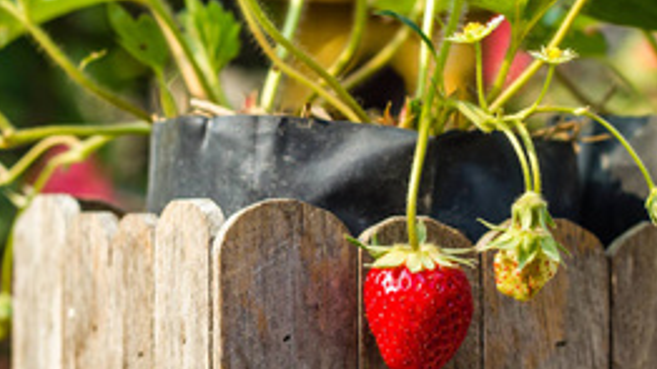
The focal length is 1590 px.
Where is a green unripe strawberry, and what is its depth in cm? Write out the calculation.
Position in the image: (525, 249)
Edge pixels: (517, 299), (532, 192)
Size in the image = sqrt((532 - 517)**2 + (299 - 192)**2) = 108 px
Actual size ~ 2.8 cm
Depth = focal length * actual size / size in the image = 1590 * 2.8 / 108 = 41.2 cm
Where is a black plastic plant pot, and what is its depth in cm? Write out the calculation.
Position in the image: (352, 171)
Edge pixels: (151, 156), (578, 187)
Size in the image = sqrt((578 - 151)**2 + (187 - 156)**2) = 428 px
Actual size ~ 12.4 cm
Depth = focal length * actual size / size in the image = 1590 * 12.4 / 428 = 46.1 cm
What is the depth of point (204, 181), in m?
0.48
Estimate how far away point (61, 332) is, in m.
0.55
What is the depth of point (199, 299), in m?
0.44
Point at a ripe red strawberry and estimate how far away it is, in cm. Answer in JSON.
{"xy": [417, 310], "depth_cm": 41.7}
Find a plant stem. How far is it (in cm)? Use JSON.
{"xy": [425, 116], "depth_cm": 44.4}
